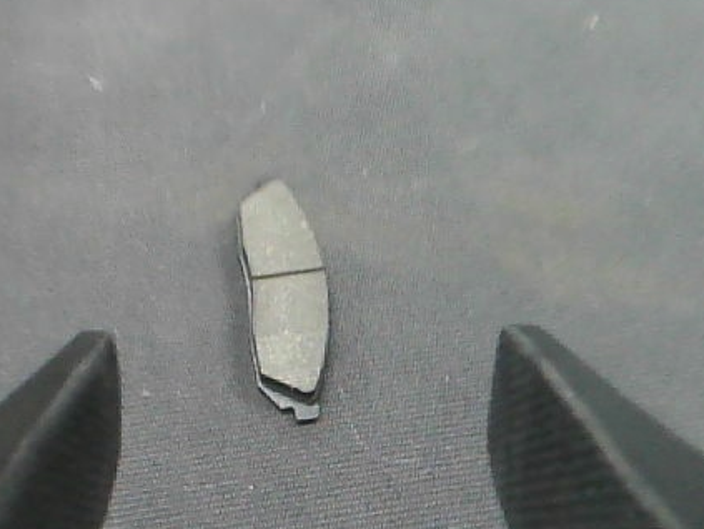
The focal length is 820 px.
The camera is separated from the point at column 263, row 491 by 330 mm.
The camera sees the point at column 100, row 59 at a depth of 425 mm.
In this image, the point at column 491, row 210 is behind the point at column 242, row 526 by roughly 77 mm.
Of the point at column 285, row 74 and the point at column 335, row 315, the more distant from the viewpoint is the point at column 285, row 74.
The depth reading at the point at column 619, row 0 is 479 mm.
